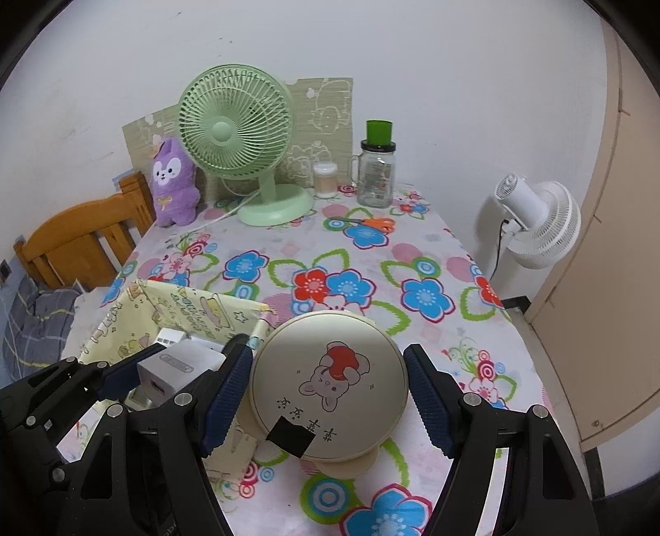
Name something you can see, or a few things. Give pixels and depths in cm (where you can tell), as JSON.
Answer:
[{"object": "round cream mirror", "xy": [330, 384]}, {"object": "box", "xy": [186, 305], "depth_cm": 24.3}, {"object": "white fan", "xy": [536, 219], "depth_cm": 50.5}, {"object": "wooden chair", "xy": [83, 239]}, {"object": "floral tablecloth", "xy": [413, 264], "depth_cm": 39.1}]

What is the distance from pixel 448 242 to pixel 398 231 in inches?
3.89

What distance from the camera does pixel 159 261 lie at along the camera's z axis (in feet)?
1.42

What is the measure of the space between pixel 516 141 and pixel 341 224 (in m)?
0.64

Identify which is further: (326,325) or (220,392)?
(326,325)

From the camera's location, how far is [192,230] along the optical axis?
0.50 metres

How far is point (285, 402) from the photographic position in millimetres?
103

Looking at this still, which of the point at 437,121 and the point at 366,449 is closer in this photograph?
the point at 366,449

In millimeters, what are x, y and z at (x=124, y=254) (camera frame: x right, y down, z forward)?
(-660, -92, 629)

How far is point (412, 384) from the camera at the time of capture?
0.10 metres

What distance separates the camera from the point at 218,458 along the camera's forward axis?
13.4cm

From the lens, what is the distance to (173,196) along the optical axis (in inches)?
18.72

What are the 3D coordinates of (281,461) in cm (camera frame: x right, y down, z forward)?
(-4.5, 17.3, 19.8)

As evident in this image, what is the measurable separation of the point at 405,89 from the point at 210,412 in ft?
2.20

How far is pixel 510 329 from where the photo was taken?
11.32 inches

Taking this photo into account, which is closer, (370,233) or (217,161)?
(217,161)

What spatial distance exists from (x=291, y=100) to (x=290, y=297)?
296mm

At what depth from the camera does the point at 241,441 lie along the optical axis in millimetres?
168
